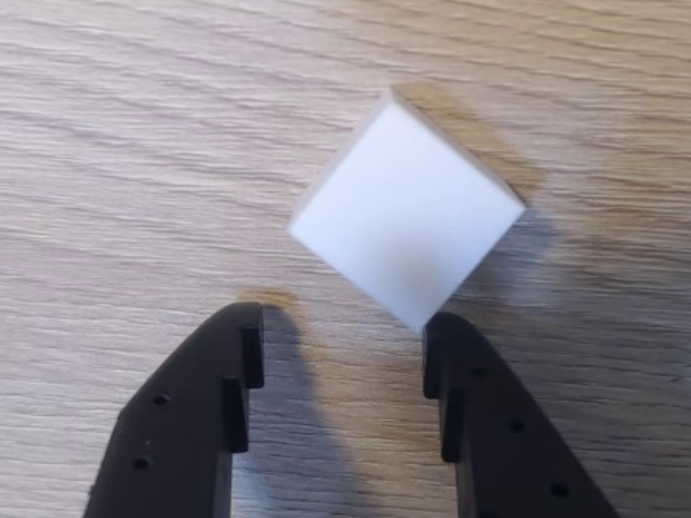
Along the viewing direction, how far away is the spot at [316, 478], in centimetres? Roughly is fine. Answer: Approx. 13 cm.
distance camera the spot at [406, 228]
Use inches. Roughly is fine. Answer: Approx. 4 in.
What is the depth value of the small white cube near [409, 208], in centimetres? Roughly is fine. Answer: Approx. 10 cm.
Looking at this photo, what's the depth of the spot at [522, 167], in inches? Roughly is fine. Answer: Approx. 5 in.
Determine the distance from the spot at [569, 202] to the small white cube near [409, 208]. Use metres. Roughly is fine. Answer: Approx. 0.03 m.
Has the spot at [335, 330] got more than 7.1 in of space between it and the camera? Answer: No.
